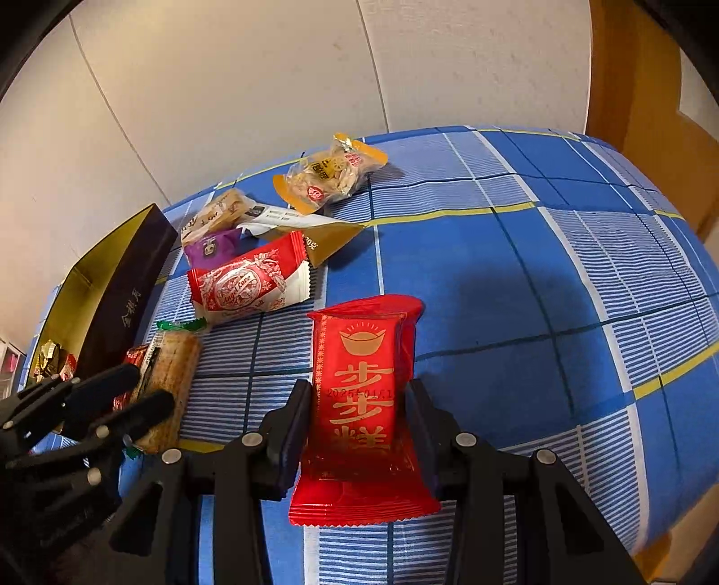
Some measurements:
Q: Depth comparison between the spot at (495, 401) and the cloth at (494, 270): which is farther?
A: the cloth at (494, 270)
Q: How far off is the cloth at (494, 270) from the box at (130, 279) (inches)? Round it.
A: 12 inches
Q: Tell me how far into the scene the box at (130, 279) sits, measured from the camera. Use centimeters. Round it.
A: 20 centimeters
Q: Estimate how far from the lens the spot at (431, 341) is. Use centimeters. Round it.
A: 14 centimeters
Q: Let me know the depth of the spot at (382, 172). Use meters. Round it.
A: 0.24 meters
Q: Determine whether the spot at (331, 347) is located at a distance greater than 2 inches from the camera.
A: yes
